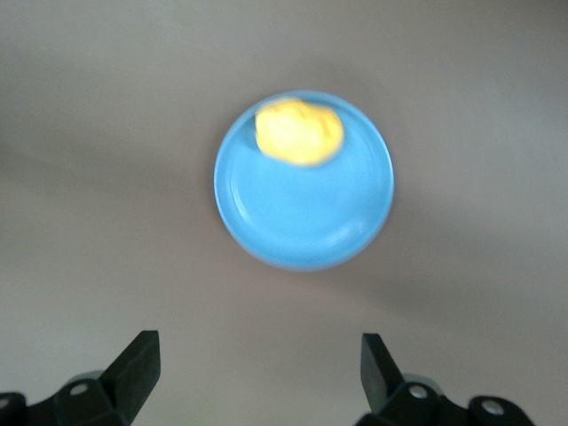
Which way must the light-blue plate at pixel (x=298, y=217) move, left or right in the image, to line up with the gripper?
Left
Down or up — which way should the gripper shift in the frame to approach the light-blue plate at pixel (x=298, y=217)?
Up
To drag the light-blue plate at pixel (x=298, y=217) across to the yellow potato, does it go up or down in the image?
Up
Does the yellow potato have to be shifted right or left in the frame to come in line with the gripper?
Left
